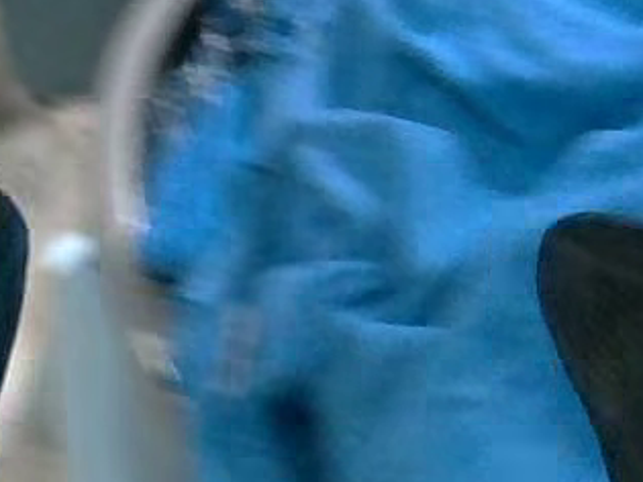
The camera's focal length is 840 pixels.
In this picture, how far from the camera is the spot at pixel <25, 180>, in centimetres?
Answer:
About 92.3 cm from the camera.
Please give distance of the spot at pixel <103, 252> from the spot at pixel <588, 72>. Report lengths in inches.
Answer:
6.4 in
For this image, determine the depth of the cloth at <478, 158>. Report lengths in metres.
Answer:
About 0.210 m from the camera.
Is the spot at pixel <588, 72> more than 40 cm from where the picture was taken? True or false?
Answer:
False
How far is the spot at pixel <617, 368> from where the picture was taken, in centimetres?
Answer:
Somewhere near 9.1 cm.
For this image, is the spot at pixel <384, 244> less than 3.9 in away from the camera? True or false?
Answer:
False
